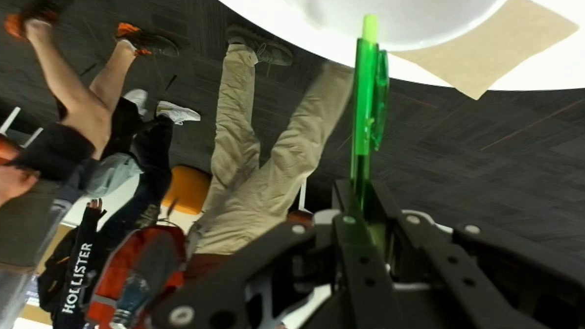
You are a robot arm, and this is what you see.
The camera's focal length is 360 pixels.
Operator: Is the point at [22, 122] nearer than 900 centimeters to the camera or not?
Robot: yes
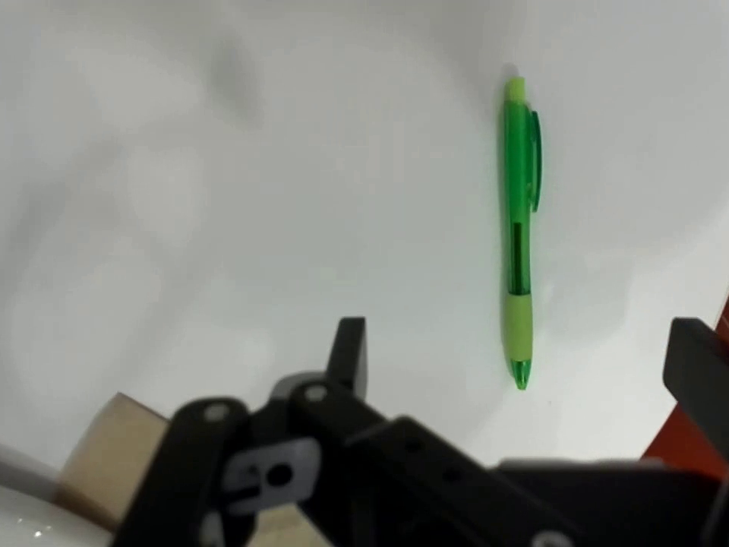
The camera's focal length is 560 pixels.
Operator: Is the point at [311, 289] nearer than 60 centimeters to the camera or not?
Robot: yes
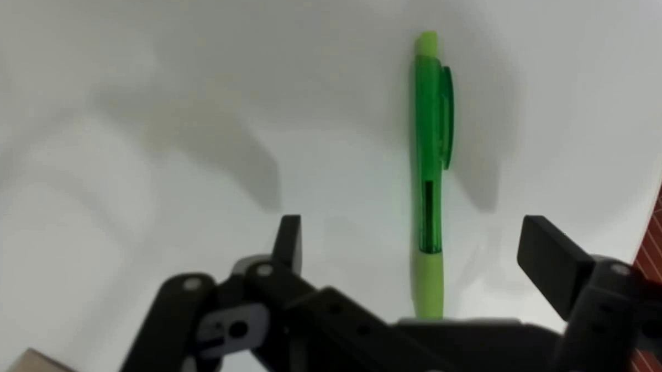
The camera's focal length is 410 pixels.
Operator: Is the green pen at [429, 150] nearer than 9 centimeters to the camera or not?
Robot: no
